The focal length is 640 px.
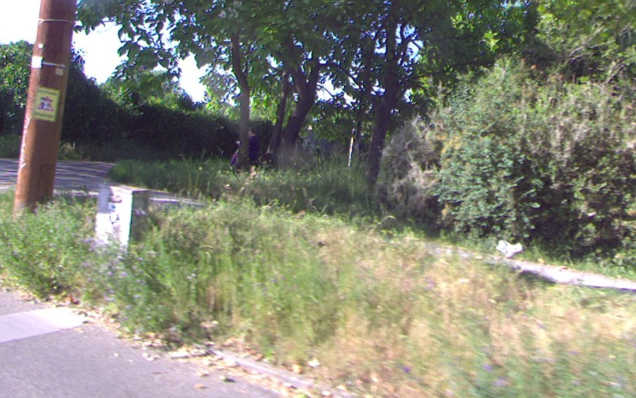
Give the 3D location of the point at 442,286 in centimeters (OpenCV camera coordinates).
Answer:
(101, 67, 511)

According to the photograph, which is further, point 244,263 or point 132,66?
point 132,66

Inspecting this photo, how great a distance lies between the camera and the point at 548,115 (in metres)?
8.91

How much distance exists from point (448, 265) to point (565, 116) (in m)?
4.31

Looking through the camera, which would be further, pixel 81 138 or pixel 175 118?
pixel 175 118

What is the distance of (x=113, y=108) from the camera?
20960 millimetres

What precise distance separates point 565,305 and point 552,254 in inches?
162

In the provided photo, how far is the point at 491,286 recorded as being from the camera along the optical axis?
5.19 metres

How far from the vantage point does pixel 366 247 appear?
6012 millimetres

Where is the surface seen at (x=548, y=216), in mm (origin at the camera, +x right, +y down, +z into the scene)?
(3306, 241, 8942)

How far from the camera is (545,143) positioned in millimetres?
9258

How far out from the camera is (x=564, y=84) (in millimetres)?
9948

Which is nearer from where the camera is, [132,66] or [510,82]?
[510,82]

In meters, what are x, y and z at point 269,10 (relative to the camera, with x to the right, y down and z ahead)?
(-0.91, -3.47, 12.25)

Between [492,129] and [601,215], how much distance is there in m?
1.92

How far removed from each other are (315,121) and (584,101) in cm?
1500

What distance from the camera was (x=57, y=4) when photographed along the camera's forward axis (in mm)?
6295

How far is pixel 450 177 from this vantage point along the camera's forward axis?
377 inches

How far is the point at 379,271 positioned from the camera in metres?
5.09

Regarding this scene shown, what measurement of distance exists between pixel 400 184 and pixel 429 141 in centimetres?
93

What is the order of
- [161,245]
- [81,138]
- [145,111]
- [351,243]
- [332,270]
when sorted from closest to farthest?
[161,245] < [332,270] < [351,243] < [81,138] < [145,111]

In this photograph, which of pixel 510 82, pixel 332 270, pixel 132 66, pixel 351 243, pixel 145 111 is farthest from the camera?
pixel 145 111

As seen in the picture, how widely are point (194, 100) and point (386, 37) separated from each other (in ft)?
51.4
